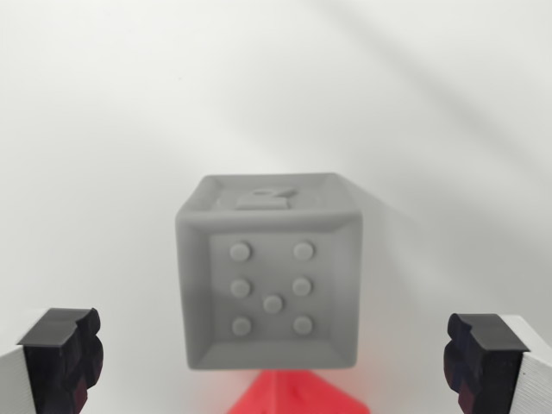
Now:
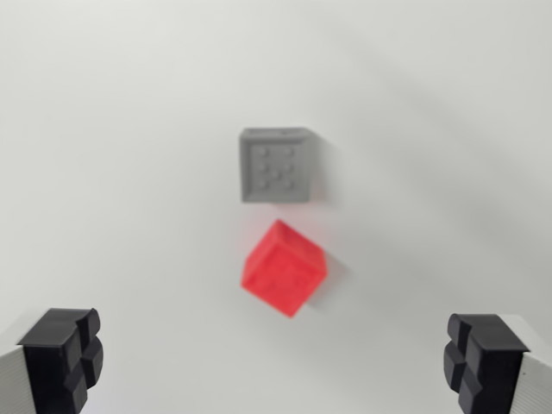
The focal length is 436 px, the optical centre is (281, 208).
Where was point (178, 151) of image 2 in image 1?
[62, 223]
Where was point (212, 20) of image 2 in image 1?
out of view
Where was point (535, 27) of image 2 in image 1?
out of view
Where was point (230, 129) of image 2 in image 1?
[174, 177]
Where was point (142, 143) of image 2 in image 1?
out of view
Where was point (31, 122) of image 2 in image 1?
out of view
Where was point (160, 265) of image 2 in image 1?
out of view
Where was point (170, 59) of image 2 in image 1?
[30, 24]
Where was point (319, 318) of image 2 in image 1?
out of view
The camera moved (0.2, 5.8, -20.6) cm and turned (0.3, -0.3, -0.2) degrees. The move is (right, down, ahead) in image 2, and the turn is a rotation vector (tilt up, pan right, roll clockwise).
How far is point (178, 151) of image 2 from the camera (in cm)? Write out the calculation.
Match in image 1: (62, 223)
Lens distortion: small
Corrected for the turn = (62, 223) rotated by (-0.3, 0.3, 0.2) degrees = (65, 224)
Parallax in x = 65 - 178 = -113 px
Pixels from centre = 65 - 281 = -216 px
Depth = (focal length × move right - pixels from centre × move ahead) / parallax = (436 × 0.2 - (-216) × (-20.6)) / (-113) = (87.2 - 4449.6) / (-113) = -4362.4 / (-113) = 38.6 cm
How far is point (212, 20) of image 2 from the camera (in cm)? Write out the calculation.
Match in image 1: out of view, so can't triangulate
Depth ≈ 35.9 cm
